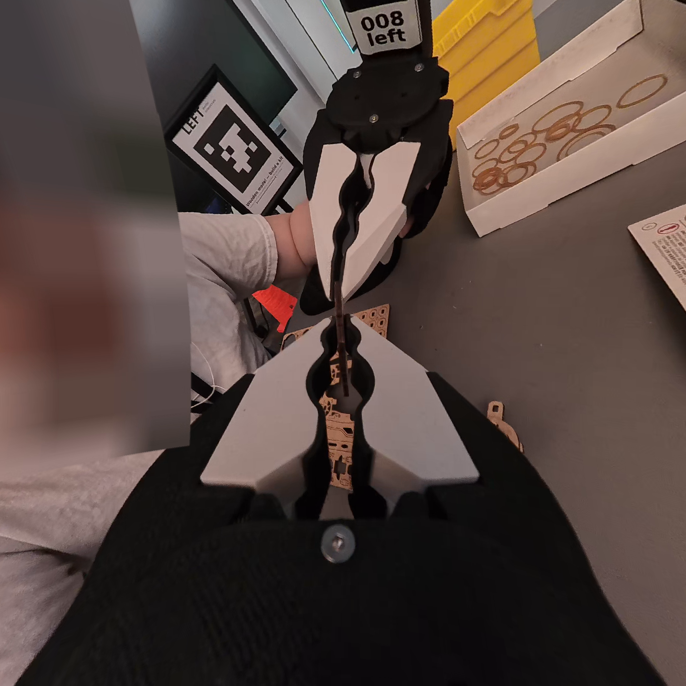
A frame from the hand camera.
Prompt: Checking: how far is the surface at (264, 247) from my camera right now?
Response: Roughly 421 mm

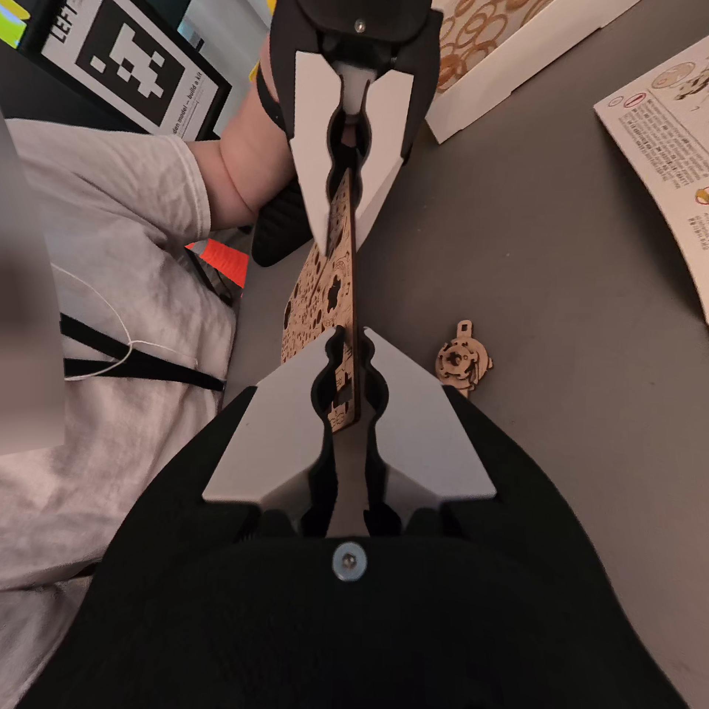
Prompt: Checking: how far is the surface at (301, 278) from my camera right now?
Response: Roughly 258 mm

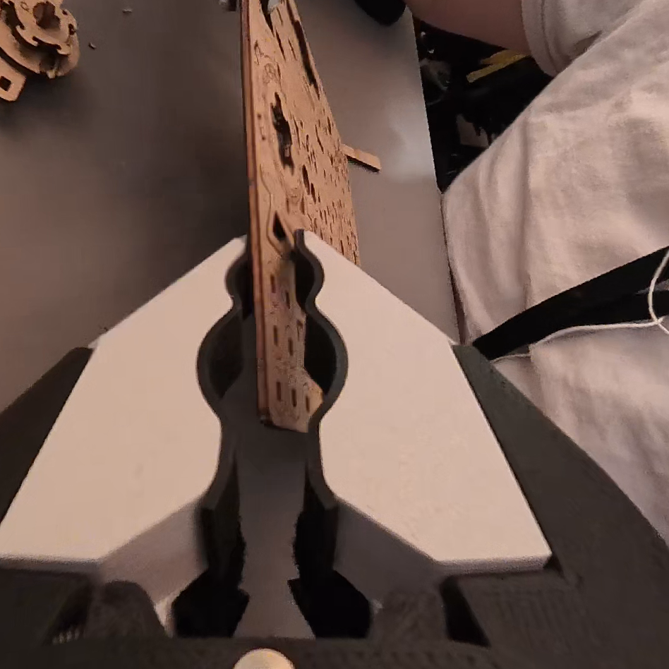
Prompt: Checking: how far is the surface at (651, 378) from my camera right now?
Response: Roughly 316 mm

